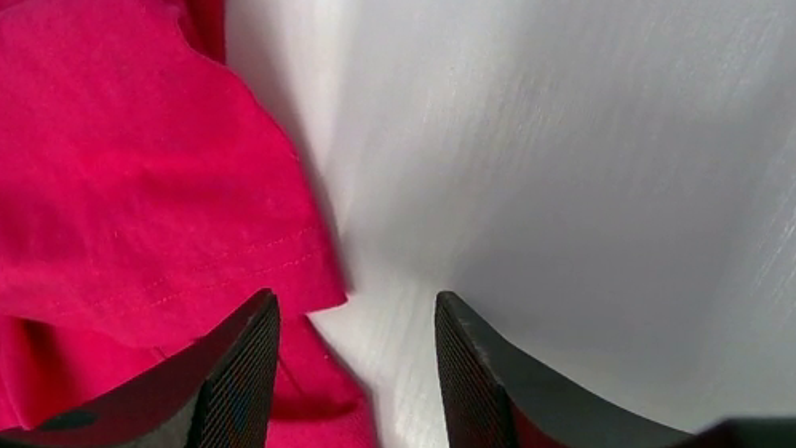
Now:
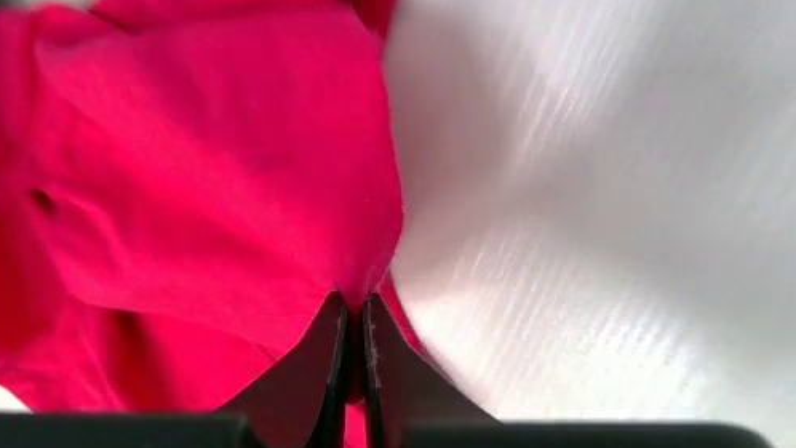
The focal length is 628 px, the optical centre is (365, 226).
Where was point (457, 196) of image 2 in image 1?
[348, 184]
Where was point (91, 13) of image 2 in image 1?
out of view
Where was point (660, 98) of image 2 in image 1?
[553, 39]
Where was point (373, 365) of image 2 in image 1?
on the gripper
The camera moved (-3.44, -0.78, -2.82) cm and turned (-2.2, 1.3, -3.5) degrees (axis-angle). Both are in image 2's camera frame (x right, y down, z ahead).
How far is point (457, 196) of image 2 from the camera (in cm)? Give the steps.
Match in image 1: (348, 184)
Lens distortion: small
Without the rotation = (348, 184) rotated by (2.2, -1.3, 3.5) degrees = (337, 158)
Disparity in x = 337 - 457 = -120 px
Pixels from centre = 337 - 365 = -28 px
Depth = (focal length × move right - pixels from centre × move ahead) / disparity = (628 × (-3.44) - (-28) × (-2.82)) / (-120) = (-2160.32 - 78.96) / (-120) = -2239.28 / (-120) = 18.7 cm
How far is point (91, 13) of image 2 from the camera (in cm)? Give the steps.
Match in image 1: out of view, so can't triangulate
Estimated depth ≈ 23.8 cm
